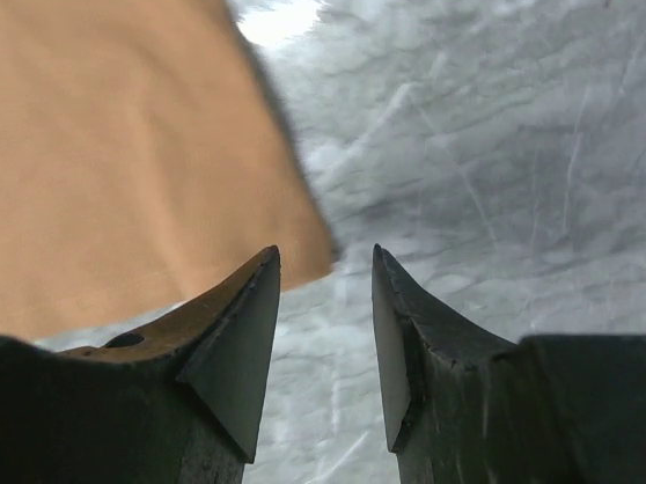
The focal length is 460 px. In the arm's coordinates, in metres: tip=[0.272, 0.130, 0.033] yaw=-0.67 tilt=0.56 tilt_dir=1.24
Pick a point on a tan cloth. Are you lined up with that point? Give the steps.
Tan cloth: pixel (129, 171)
Going straight down, the gripper lands at: (341, 228)
Offset right in the picture ≈ -0.088 m
Offset up in the picture ≈ 0.017 m
Picture right, in the arm's axes = (cos(yaw), sin(yaw)) = (cos(-0.67), sin(-0.67)) = (0.784, -0.621)
Picture up, in the arm's axes = (-sin(yaw), cos(yaw)) = (0.621, 0.784)
Move = offset right × picture right + offset up × picture up = -0.088 × (0.784, -0.621) + 0.017 × (0.621, 0.784) = (-0.058, 0.068) m
New position = tip + move = (0.272, 0.130) + (-0.058, 0.068) = (0.214, 0.198) m
Distance to move = √((-0.058)² + 0.068²) = 0.089 m
Lined up (within 0.02 m)? 0.089 ≥ 0.02, so no
